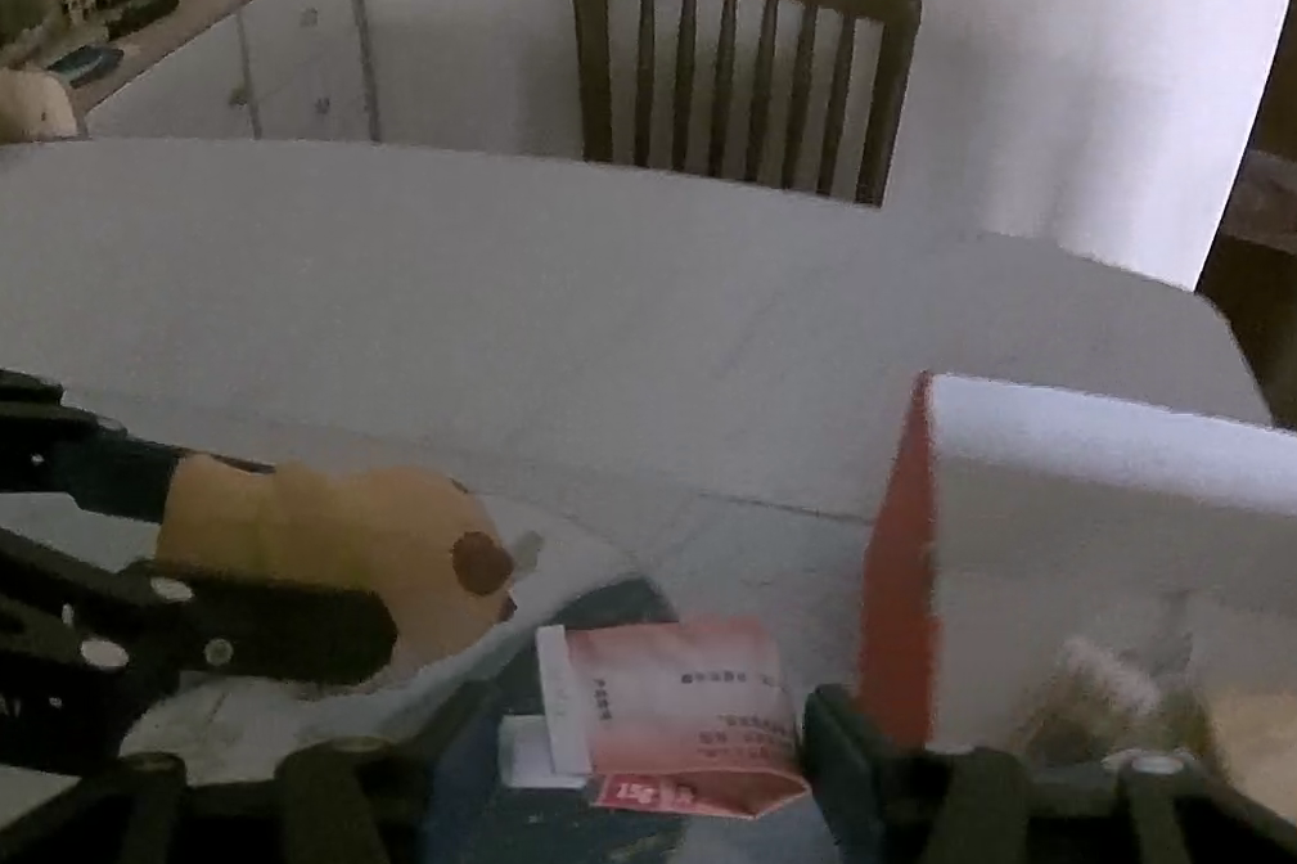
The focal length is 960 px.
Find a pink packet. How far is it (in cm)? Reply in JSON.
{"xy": [681, 714], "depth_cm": 12.7}
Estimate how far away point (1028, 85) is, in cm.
104.6
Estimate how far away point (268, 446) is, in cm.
42.6
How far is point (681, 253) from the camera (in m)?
0.549
